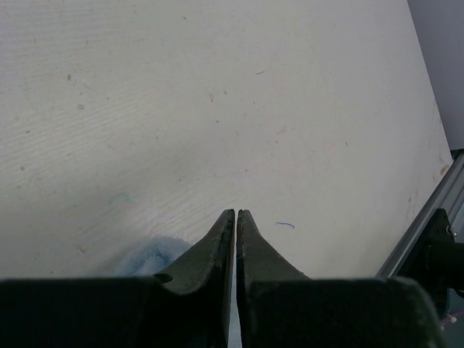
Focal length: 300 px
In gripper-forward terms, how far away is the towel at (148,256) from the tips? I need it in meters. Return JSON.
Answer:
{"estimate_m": 0.009}
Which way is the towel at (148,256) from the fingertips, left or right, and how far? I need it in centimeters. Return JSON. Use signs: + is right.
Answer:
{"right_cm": -6.3}
